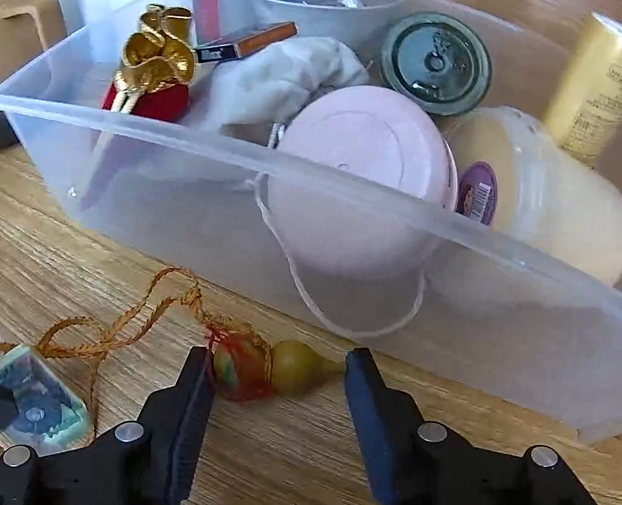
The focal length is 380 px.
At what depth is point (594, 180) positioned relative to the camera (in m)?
0.106

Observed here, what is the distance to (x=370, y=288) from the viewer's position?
9.9 centimetres

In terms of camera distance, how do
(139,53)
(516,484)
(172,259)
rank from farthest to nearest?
(172,259) → (139,53) → (516,484)

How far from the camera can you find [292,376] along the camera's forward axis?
11.3cm

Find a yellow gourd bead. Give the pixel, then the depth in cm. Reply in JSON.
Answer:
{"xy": [296, 367], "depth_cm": 11.3}

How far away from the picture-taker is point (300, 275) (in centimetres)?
11.0

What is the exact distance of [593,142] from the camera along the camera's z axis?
12.1 cm

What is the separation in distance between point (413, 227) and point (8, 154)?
24.4cm

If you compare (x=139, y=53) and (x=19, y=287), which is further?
(x=19, y=287)

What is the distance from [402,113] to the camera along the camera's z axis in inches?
4.19

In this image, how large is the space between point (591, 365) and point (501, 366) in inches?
1.17

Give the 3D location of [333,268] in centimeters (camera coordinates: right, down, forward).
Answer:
(0.6, 0.4, 9.9)

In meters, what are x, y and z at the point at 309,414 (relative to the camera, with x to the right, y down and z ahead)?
(0.000, 0.053, 0.118)

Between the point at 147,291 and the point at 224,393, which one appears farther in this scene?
the point at 147,291

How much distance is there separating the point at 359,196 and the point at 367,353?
58 mm

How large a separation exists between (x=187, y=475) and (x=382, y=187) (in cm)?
7.3

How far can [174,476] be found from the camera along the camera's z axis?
65 mm

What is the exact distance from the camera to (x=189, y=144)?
0.078 m

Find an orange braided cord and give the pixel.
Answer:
(109, 331)

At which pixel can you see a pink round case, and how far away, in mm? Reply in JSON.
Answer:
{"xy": [358, 163], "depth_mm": 112}
